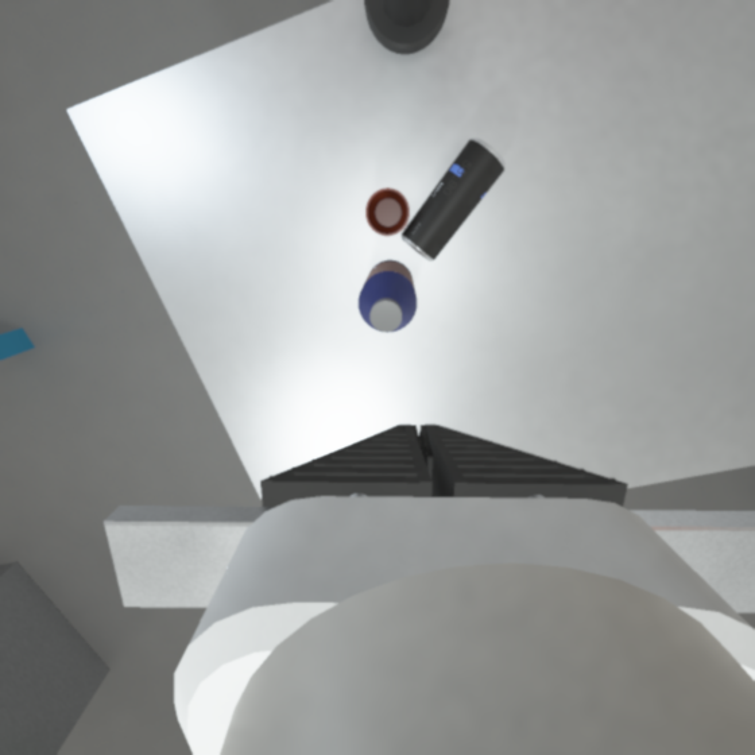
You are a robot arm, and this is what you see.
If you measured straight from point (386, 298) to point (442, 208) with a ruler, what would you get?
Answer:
15.7 centimeters
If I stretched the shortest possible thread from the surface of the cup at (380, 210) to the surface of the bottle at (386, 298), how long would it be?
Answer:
3.1 centimeters
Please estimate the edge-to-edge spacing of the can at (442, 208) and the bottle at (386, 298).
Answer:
2.4 centimeters
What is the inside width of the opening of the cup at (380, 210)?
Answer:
4.8 centimeters
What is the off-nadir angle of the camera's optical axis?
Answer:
23°
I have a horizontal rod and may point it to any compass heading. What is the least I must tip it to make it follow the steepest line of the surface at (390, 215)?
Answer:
1°
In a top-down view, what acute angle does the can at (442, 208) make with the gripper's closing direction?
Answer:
54°
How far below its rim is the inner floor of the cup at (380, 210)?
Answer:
4.0 centimeters
